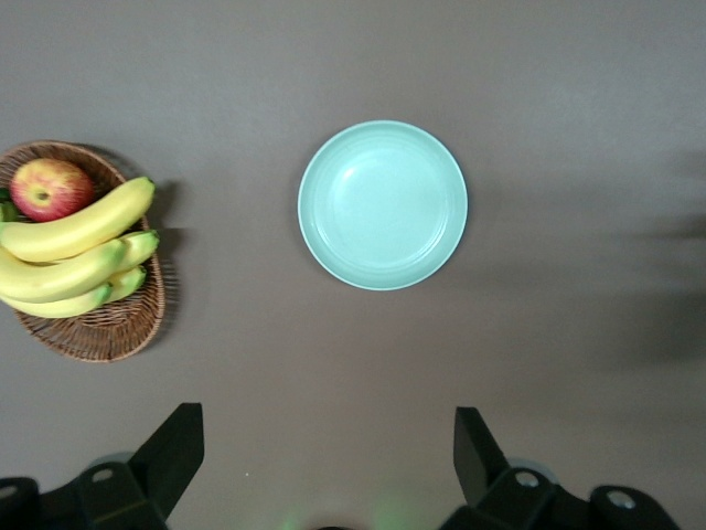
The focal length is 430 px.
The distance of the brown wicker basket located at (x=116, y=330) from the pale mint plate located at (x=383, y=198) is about 395 mm.
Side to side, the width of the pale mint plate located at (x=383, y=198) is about 199 mm.
